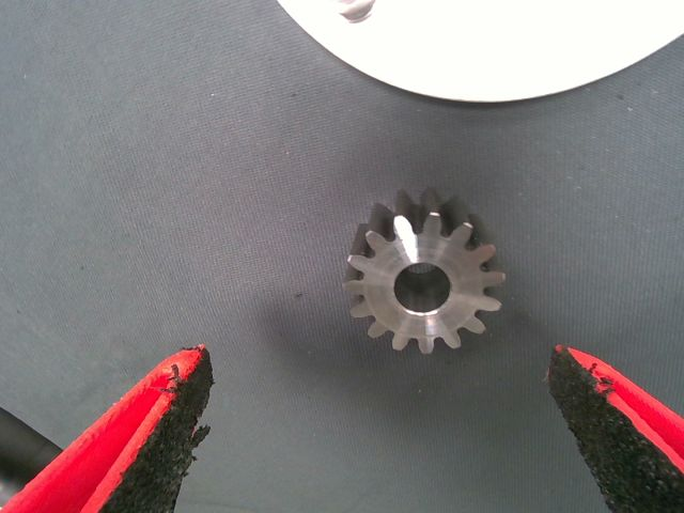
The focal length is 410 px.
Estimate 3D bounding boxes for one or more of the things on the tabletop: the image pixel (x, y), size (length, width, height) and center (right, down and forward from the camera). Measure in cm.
metal gear: [419, 270]; [4.2, 4.1, 1.9]; [2.3, 0.5, 12.2] cm

